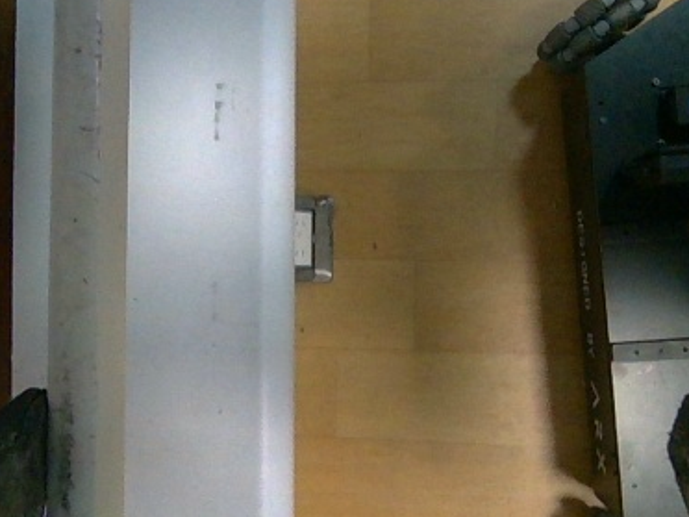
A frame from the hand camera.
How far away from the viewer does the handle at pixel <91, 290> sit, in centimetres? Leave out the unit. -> 9
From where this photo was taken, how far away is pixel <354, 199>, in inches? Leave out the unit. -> 40
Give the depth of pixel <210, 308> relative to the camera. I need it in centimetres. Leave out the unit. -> 27
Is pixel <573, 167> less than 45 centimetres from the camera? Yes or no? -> No
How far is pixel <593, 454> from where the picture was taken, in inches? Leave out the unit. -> 37
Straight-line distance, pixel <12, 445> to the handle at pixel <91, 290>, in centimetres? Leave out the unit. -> 2
